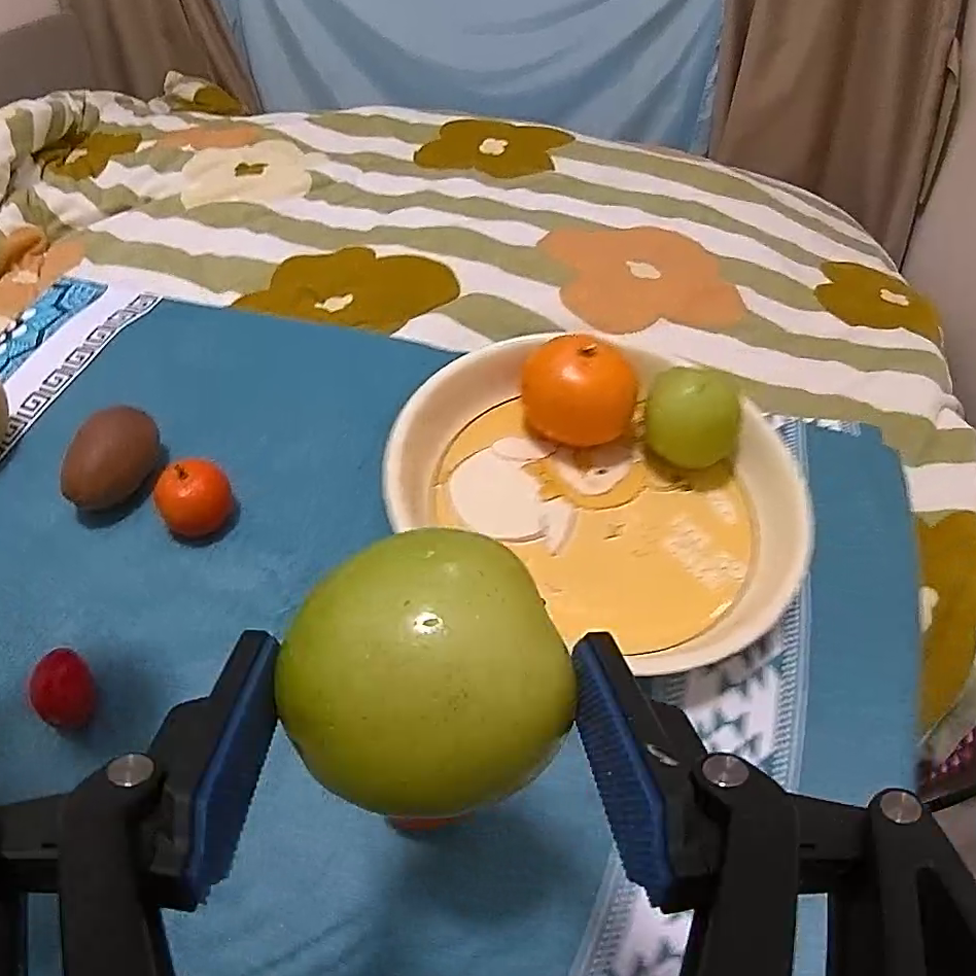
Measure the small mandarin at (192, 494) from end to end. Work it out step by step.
Physical size ≈ 4.0 cm
Opposite edges: (177, 461), (212, 538)
Size in the image = sqrt((212 - 177)^2 + (538 - 461)^2) = 85 px
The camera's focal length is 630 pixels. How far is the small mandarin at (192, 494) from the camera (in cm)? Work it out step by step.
Distance = focal length * physical size / size in the image = 630 * 4.0 / 85 = 29.6 cm
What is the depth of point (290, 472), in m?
0.324
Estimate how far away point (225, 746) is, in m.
0.082
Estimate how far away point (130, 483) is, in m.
0.301
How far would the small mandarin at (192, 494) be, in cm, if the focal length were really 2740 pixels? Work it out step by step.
Distance = focal length * physical size / size in the image = 2740 * 4.0 / 85 = 128.9 cm
